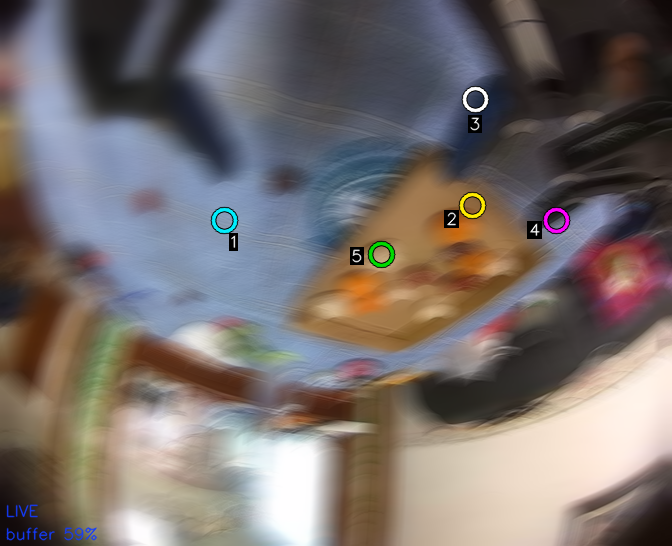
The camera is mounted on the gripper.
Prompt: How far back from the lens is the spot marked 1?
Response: approximately 26.4 cm

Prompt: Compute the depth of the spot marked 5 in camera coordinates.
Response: approximately 25.8 cm

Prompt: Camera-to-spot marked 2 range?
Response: approximately 22.7 cm

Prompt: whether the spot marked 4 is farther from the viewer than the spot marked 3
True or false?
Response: true

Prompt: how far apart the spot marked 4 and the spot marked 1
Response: approximately 30.0 cm

